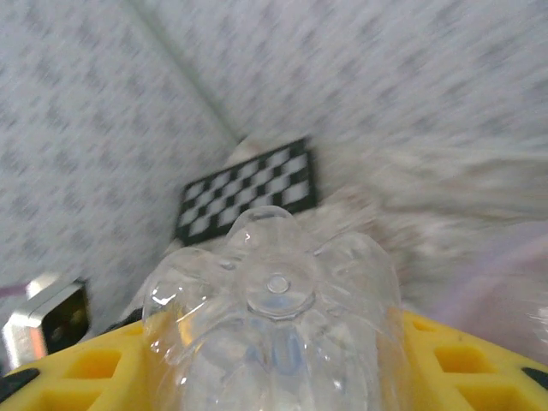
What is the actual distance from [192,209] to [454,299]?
1.910 ft

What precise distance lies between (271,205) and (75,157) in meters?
0.424

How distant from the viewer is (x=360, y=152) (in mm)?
714

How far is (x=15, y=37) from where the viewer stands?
0.593 meters

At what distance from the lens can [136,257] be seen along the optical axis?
2.740 feet

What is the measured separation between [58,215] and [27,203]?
6.0 cm

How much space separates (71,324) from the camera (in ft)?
0.781

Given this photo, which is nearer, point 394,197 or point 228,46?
point 394,197

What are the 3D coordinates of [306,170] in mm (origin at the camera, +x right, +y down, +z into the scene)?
(66, -73, 700)

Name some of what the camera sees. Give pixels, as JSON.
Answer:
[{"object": "clear bottle", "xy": [274, 291]}]

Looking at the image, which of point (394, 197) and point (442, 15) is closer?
point (442, 15)

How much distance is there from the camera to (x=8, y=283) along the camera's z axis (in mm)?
642

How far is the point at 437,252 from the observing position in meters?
0.514

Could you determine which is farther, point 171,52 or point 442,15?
point 171,52

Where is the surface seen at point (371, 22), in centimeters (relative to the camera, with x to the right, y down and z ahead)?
(14.9, -28.5, 51.6)

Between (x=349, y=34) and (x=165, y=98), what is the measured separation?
0.483 m

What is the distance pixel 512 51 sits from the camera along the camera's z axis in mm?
451

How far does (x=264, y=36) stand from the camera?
64.5 cm
